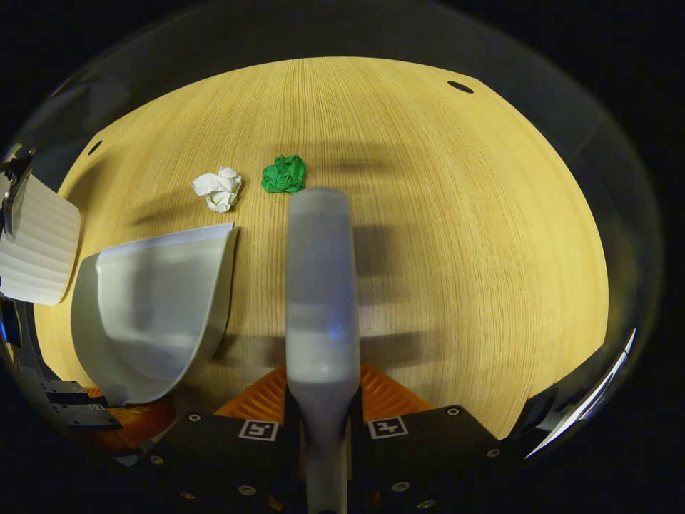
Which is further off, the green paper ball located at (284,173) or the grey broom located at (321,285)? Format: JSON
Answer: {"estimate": "green paper ball"}
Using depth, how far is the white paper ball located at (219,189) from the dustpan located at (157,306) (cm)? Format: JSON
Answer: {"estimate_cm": 11.9}
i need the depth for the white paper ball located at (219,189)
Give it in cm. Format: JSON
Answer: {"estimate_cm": 14.3}
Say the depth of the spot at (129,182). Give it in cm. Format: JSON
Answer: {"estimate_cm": 17.1}
